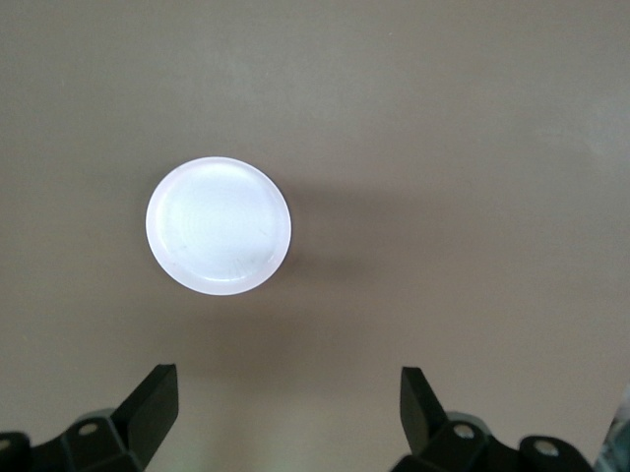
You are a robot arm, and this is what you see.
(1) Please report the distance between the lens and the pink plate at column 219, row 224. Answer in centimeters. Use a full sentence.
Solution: The camera sees the pink plate at column 219, row 224 at a depth of 51.1 cm.
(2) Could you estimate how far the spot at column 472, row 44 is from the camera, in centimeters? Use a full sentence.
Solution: The camera is separated from the spot at column 472, row 44 by 48.6 cm.
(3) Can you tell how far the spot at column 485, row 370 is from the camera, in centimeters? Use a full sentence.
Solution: Measured from the camera, the spot at column 485, row 370 is 61.3 cm away.
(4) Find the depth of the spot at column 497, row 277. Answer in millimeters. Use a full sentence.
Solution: Seen from the camera, the spot at column 497, row 277 lies at a depth of 574 mm.
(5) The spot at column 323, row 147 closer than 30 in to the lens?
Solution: Yep.
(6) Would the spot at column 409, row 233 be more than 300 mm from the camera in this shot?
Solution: Yep.
